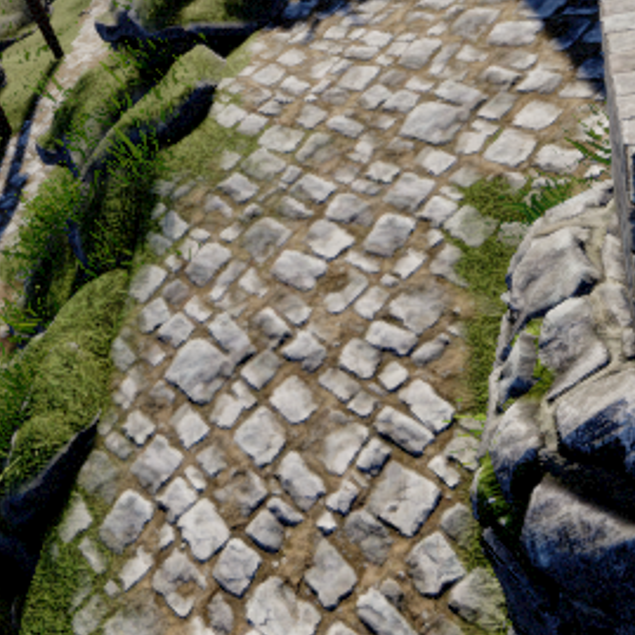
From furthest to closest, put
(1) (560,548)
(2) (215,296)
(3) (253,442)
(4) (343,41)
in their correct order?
(4) (343,41)
(2) (215,296)
(3) (253,442)
(1) (560,548)

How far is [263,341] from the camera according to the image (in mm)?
5707

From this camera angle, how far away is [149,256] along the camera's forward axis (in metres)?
6.51

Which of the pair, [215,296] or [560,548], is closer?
[560,548]

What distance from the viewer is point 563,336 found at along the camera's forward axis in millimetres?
2937

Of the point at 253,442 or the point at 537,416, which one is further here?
the point at 253,442

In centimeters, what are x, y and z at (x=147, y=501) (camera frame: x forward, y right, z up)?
(527, -119, -123)

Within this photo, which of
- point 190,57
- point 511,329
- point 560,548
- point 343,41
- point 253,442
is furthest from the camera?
point 190,57

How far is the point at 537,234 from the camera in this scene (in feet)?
11.3

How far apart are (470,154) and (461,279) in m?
1.14

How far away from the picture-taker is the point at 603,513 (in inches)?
105

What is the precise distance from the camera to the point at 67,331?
6397 millimetres

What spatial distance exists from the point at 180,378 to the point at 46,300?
2.80m

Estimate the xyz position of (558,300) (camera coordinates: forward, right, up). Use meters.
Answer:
(3.09, 0.86, 0.09)

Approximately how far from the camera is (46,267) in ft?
26.6

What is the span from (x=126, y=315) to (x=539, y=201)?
3.26m

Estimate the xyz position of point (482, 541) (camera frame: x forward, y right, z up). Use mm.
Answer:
(3295, 597, -838)

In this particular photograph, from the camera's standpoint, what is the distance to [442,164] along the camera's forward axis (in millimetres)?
6119

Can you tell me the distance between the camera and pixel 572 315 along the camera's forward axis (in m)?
2.94

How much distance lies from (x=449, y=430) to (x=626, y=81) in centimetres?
299

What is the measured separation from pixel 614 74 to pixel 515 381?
1.16 m

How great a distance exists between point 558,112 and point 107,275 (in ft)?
13.1

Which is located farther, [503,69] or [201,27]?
[201,27]
